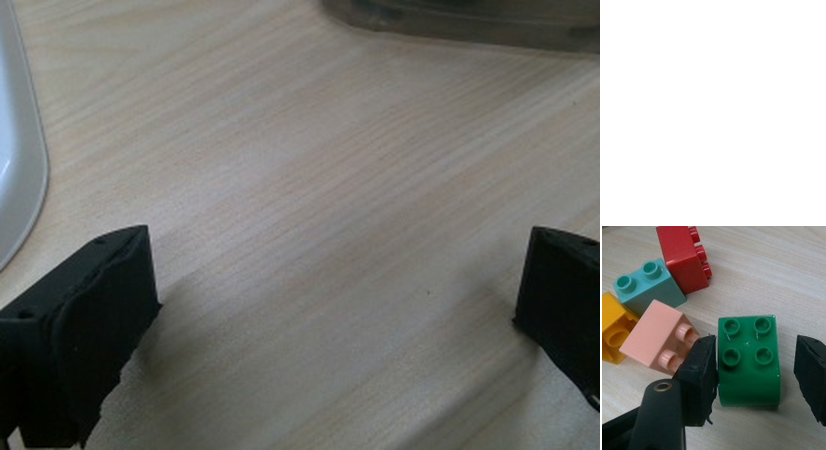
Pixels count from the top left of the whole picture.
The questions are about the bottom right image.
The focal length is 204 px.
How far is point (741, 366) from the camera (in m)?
0.089
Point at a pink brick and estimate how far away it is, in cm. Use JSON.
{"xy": [657, 340], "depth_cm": 9.9}
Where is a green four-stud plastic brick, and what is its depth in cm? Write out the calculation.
Location: (749, 361)
Endpoints: (718, 364), (779, 361)
Size in pixels = √((779 − 718)² + (364 − 361)²) = 61 px
Physical size ≈ 2.6 cm
Distance = focal length × physical size / size in pixels = 204 × 2.6 / 61 = 8.7 cm
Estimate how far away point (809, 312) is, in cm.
13.1
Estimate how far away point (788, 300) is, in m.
0.135
